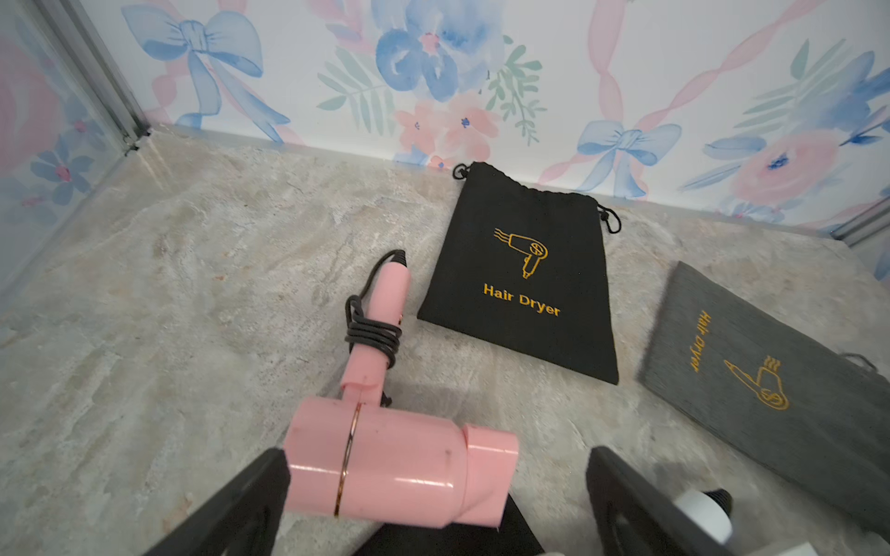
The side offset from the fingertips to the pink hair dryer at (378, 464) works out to 0.038 m left.
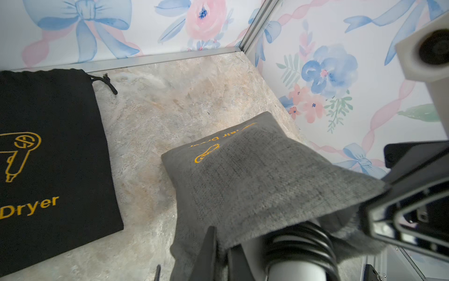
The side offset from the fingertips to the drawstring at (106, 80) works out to 0.212 m left.
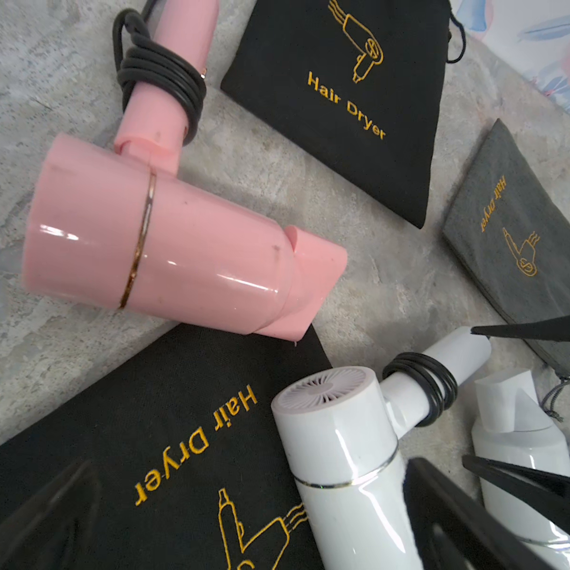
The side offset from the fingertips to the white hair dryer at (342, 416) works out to 0.051 m right.
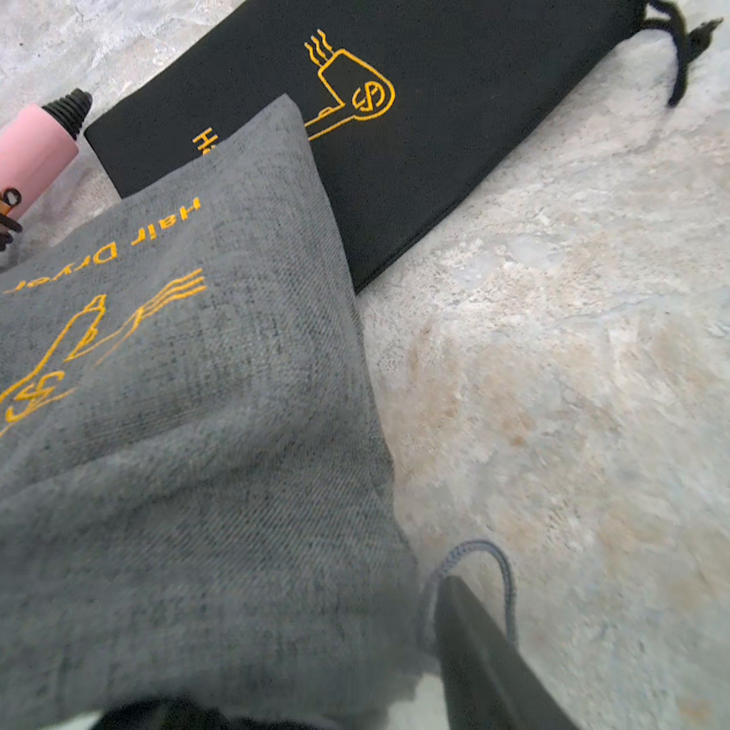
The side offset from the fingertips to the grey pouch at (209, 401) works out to 0.032 m left.
